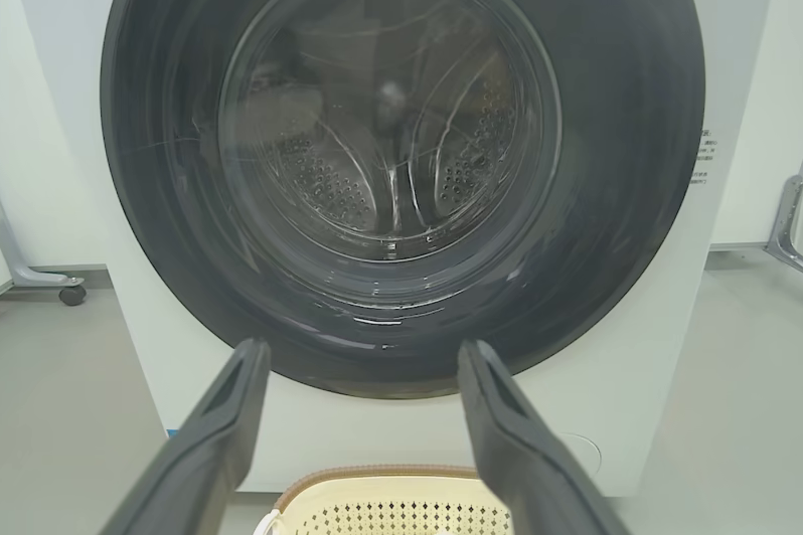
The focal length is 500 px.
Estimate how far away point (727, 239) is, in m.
1.095
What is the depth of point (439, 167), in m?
0.466
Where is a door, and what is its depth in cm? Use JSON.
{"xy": [624, 131], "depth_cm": 37.7}
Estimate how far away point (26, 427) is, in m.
0.834
